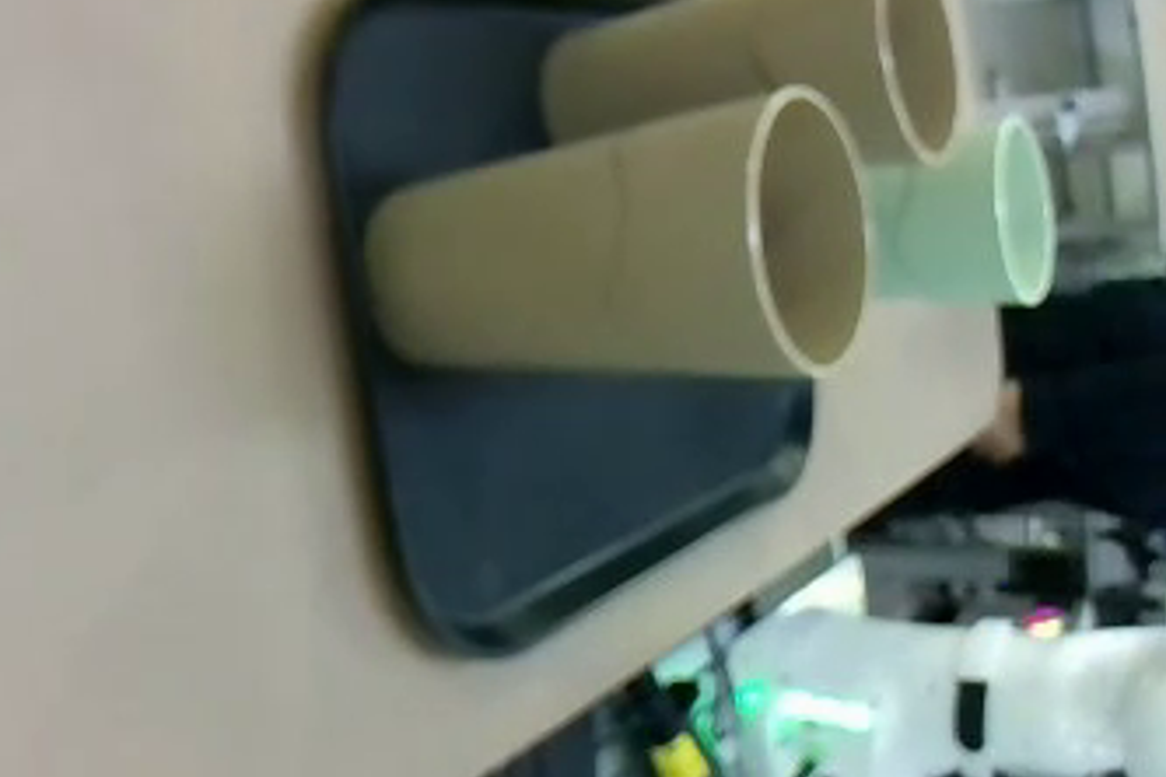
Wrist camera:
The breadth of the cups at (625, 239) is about 7.4 centimeters.
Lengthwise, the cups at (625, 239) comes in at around 17.0 centimeters.
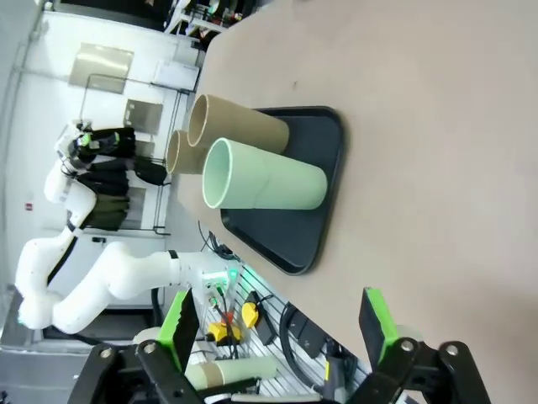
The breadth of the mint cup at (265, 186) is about 7.4 centimeters.
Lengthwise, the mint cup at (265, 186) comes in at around 17.4 centimeters.
